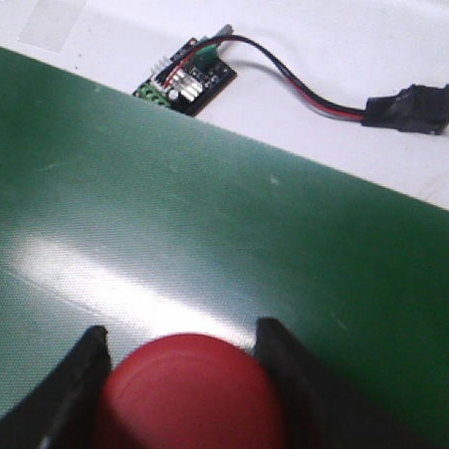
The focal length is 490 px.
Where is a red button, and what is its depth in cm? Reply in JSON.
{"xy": [191, 408], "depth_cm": 8.9}
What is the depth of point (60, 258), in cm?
18.4
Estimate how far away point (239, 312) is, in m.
0.168
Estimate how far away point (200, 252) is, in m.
0.176
